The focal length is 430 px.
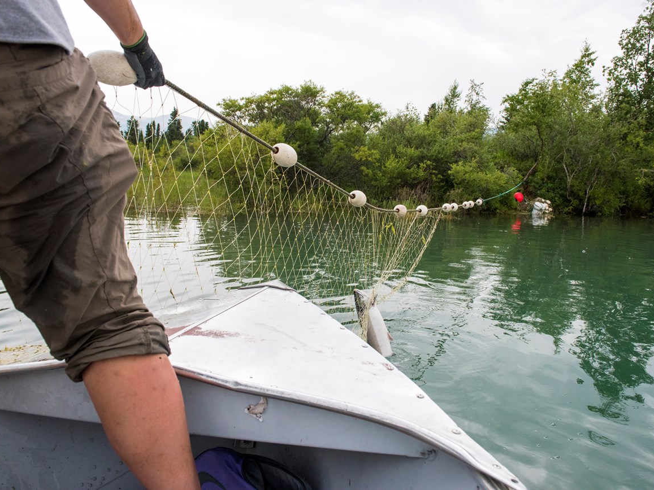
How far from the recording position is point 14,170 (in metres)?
0.86

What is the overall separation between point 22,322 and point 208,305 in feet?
12.3

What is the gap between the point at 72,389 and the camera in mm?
1318

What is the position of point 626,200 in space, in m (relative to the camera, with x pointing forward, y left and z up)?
(27.40, -19.20, 2.88)

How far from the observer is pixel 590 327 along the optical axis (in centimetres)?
488

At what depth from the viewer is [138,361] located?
1.01 metres

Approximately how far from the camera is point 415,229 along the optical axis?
34.5ft

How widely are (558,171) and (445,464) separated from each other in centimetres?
3295

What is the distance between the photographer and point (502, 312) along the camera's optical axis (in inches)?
211

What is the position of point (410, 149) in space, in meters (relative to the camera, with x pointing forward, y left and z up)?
(26.40, -5.11, 5.88)

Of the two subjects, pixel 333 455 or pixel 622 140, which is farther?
pixel 622 140

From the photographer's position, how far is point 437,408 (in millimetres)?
1356

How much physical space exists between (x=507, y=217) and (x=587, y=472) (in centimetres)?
2263

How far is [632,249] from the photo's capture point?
11640 millimetres

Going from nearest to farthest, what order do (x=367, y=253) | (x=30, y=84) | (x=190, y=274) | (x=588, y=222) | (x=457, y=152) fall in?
(x=30, y=84) < (x=190, y=274) < (x=367, y=253) < (x=588, y=222) < (x=457, y=152)

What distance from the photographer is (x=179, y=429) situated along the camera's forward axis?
1.06 metres

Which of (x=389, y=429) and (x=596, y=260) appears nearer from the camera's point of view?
(x=389, y=429)

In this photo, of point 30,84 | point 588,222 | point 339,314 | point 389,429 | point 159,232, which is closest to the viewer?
point 30,84

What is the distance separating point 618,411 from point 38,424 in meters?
3.49

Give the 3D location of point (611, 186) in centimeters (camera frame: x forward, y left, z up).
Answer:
(2746, -1832, 380)

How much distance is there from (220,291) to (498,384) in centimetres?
403

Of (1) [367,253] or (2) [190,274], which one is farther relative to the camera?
(1) [367,253]

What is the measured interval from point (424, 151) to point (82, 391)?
2684cm
